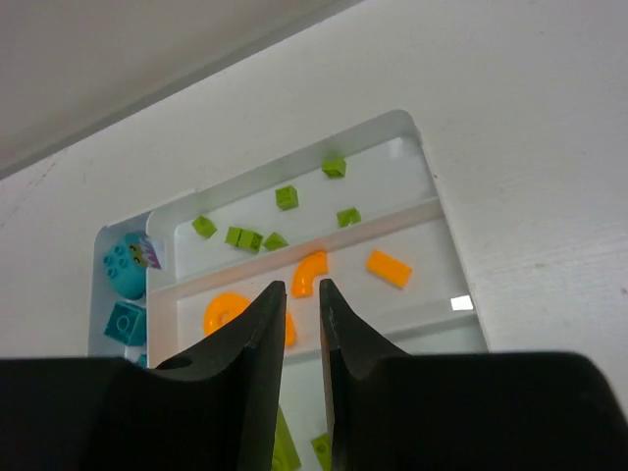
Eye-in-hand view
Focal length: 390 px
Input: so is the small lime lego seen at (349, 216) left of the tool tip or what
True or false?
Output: False.
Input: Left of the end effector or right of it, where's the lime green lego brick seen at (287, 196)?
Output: left
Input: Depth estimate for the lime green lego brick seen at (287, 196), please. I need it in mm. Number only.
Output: 339
